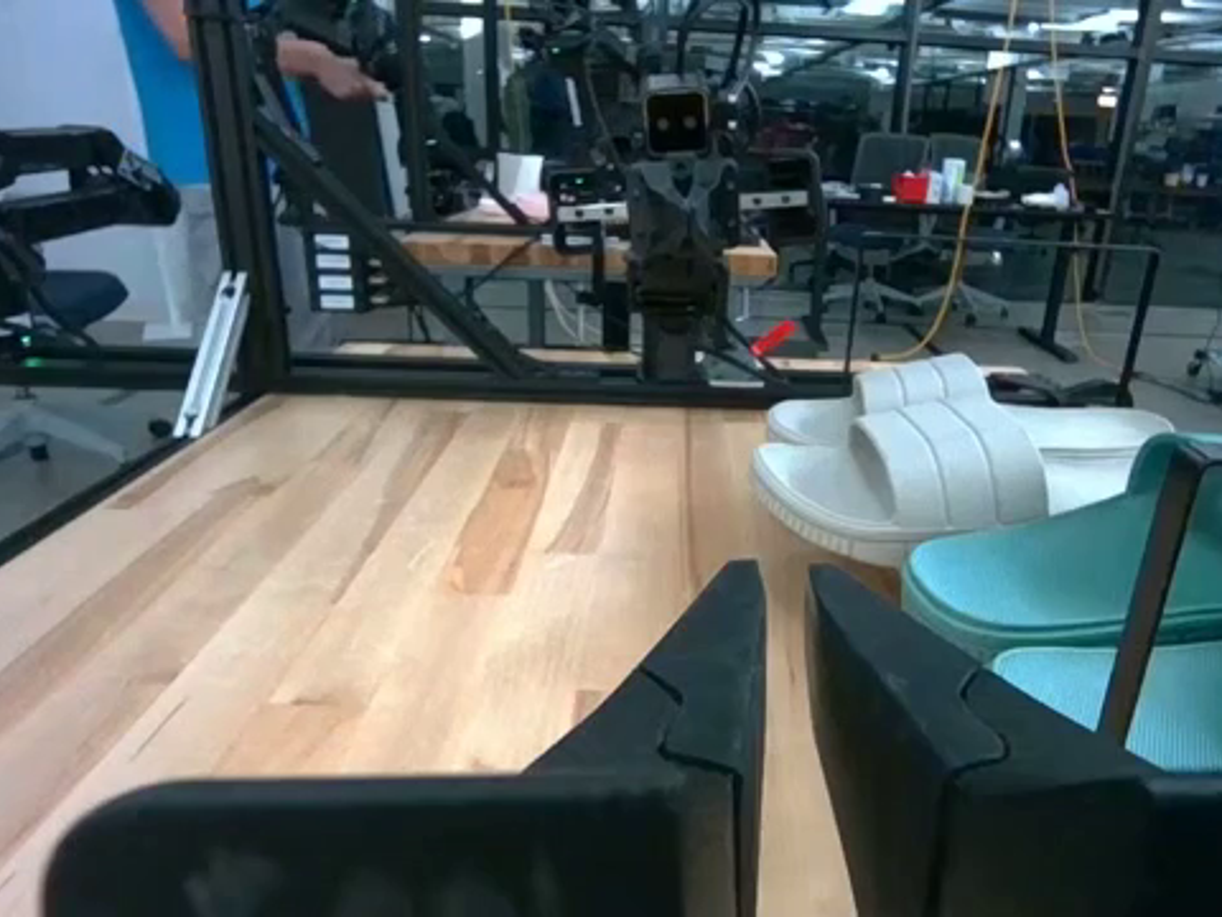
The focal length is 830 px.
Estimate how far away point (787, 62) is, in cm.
474.6
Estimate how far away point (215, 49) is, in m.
0.64
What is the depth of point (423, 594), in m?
0.45
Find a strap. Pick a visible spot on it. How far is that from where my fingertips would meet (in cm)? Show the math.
Where the fingertips would meet: at (804, 593), depth: about 10.9 cm
Strap: at (945, 378), depth: about 49.9 cm
Ahead = object depth - fingertip depth = 49.9 - 10.9 = 39.0 cm
Right of the fingertips: about 12.3 cm
Down from the fingertips: about -6.2 cm
Distance = sqrt(ahead^2 + right^2 + down^2) = sqrt(39.0^2 + 12.3^2 + (-6.2)^2) = 41.4 cm
